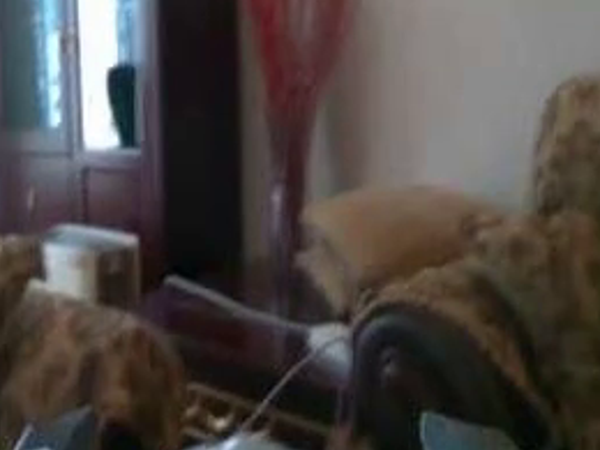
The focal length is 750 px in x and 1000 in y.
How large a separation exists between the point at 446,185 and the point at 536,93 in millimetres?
325

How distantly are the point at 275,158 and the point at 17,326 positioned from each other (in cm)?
130.4

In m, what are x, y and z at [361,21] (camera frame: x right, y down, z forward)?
(0.184, -0.487, 2.412)

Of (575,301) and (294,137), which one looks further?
(294,137)

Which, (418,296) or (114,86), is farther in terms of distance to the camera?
(114,86)

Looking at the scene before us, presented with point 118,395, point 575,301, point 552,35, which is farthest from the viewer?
point 552,35

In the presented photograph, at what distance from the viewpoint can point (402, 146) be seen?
2.361 m

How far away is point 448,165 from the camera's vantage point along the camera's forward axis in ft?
7.484

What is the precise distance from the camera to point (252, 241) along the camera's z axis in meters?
2.765

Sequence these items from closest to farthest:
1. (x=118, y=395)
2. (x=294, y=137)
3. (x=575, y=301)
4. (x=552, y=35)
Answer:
(x=118, y=395), (x=575, y=301), (x=552, y=35), (x=294, y=137)

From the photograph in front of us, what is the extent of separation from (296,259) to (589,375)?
1.035 meters

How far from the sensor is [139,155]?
2.490m

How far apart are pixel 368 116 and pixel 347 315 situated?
2.360 ft

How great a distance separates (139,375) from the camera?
3.818ft

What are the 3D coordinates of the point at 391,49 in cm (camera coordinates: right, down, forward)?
(27.1, -41.0, 236.1)

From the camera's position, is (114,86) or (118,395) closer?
(118,395)

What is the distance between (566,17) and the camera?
2.055m

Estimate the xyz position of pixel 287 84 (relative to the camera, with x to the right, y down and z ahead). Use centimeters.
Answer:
(-5.0, -33.5, 236.9)

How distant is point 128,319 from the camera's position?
120.8 centimetres

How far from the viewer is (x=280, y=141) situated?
2383 mm

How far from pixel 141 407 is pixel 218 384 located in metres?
0.651

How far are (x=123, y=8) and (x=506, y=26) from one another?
1233mm

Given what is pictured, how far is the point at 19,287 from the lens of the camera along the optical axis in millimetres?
1202
